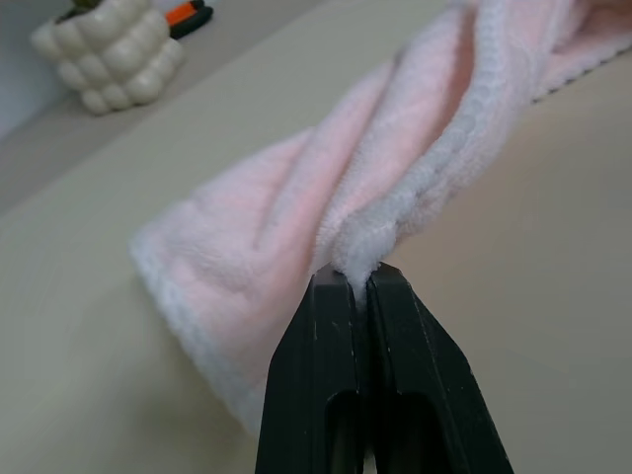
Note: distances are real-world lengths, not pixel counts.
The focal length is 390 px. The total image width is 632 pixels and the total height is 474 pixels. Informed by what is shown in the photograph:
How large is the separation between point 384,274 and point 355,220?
15 millimetres

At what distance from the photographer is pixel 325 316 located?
70 mm

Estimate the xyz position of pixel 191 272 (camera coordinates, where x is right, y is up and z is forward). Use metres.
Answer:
(-0.049, -0.013, 0.152)

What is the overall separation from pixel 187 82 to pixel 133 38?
59mm

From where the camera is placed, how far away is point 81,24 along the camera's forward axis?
1.100 ft

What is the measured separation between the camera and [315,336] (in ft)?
0.219

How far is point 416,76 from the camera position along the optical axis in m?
0.155

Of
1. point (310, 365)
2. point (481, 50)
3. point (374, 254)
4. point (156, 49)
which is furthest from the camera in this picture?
point (156, 49)

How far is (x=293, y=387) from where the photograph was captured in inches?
2.37

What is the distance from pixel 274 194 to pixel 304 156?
21 millimetres

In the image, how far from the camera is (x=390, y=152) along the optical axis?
0.138m

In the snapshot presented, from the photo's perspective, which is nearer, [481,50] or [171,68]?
[481,50]

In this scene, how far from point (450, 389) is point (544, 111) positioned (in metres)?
0.182

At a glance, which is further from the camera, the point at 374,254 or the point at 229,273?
the point at 229,273

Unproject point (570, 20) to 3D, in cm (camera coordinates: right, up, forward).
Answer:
(13.0, 11.2, 19.5)

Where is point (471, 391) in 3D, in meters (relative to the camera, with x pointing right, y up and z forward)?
(0.024, -0.024, 0.060)

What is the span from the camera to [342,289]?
7.6 centimetres

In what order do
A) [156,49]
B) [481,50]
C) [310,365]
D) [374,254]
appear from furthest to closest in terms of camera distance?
1. [156,49]
2. [481,50]
3. [374,254]
4. [310,365]

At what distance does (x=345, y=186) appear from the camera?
13.5 centimetres

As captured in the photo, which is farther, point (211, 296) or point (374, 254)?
point (211, 296)

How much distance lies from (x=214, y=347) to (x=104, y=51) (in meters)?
0.340

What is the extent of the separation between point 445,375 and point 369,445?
20 millimetres

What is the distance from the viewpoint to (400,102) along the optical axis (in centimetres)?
15.1
